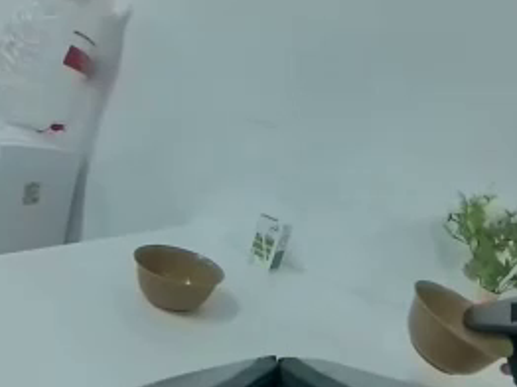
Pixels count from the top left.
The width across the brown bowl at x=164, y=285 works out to 9.0 centimeters.
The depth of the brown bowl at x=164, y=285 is 31.7 centimeters.
